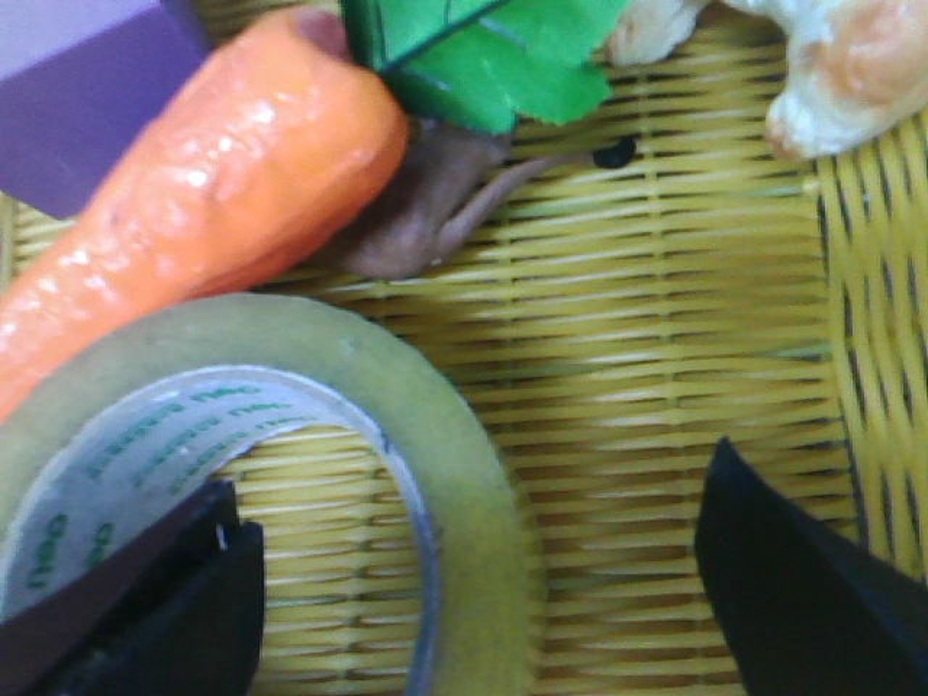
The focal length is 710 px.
How far are the gripper fingertips from the yellow basket at (672, 303)? Answer in mm. Roughly is fine.
Something like 86 millimetres.
How far away along the pointing direction is the carrot at (282, 138) from the gripper fingertips? Answer in mm. Roughly is fine.
That'd be 41 millimetres.
By how much should the gripper move forward to bring its tips level with the yellow tape roll at (126, 428)? Answer in mm. Roughly is fine.
Something like 26 millimetres.
